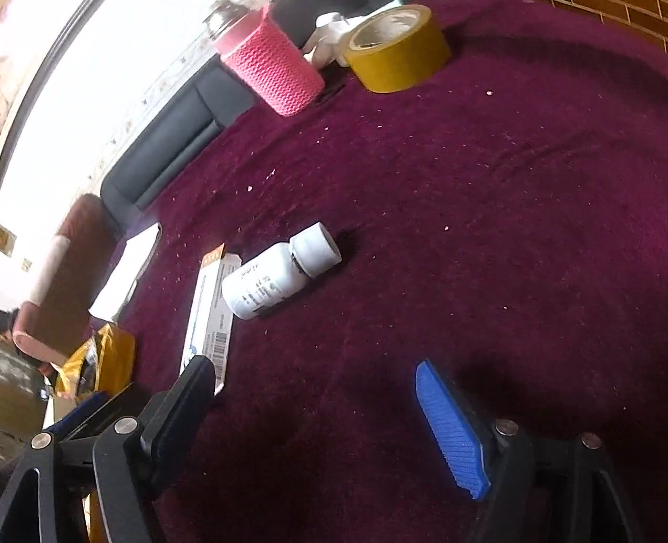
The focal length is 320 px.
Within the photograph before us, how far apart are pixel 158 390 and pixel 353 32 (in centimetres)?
42.7

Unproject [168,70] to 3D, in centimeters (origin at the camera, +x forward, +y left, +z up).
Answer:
(120.2, 78.9, 99.2)

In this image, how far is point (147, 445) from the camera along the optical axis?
6.2 centimetres

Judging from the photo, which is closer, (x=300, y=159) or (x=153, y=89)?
(x=300, y=159)

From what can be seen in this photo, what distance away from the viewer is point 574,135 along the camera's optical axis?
0.473 feet

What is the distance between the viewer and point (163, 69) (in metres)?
1.190

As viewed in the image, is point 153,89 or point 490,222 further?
point 153,89

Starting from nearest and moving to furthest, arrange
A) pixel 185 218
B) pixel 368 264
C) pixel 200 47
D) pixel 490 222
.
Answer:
1. pixel 490 222
2. pixel 368 264
3. pixel 185 218
4. pixel 200 47

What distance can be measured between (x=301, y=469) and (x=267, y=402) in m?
0.050

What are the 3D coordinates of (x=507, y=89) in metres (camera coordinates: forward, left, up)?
(0.194, -0.136, 0.139)

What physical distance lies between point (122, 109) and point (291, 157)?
1.573 m

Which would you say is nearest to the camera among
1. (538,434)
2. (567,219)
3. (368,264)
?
(538,434)

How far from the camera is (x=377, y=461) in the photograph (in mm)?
131

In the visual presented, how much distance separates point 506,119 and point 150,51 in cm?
165.5

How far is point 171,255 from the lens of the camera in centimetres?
39.1

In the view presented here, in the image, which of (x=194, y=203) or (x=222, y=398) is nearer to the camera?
(x=222, y=398)

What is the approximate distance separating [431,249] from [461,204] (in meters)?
0.034

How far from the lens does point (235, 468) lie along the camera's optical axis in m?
0.171

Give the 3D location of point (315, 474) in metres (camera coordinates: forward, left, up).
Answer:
(0.143, 0.008, -0.104)

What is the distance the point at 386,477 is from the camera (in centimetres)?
12.4

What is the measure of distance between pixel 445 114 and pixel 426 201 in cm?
9.0

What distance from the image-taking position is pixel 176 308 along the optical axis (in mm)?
313

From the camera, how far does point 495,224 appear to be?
0.514 ft
